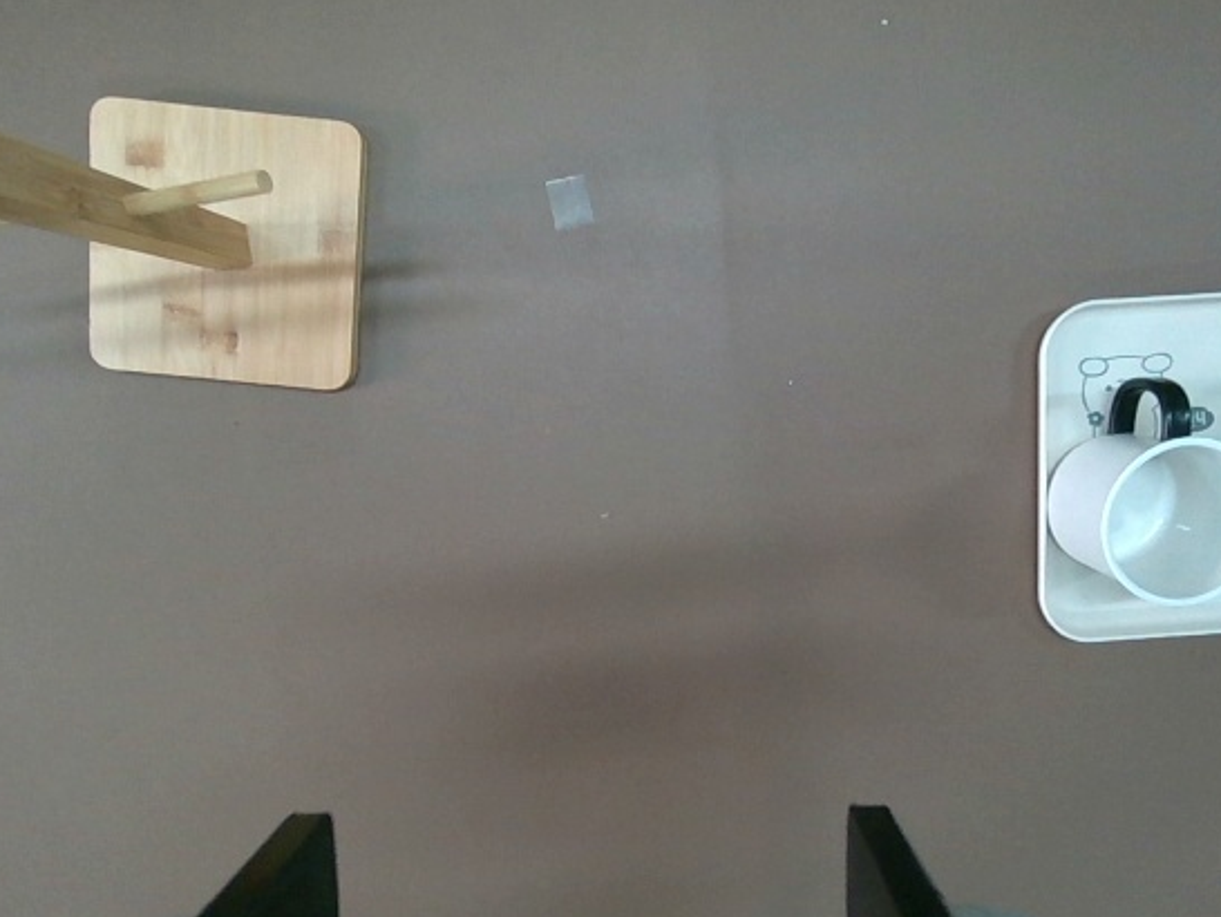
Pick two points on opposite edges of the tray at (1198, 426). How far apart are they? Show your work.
True size ≈ 21.9 cm
Edges: (1198, 296), (1198, 634)
Apparent size = 634 - 296 = 338 px
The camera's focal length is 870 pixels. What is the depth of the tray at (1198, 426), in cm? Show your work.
Distance = focal length · true size / apparent size = 870 · 21.9 / 338 = 56.4 cm
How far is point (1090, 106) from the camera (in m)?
0.523
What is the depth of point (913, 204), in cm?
53.0
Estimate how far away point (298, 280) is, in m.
0.524
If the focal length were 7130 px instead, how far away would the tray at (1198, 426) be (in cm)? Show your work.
Distance = focal length · true size / apparent size = 7130 · 21.9 / 338 = 462.0 cm
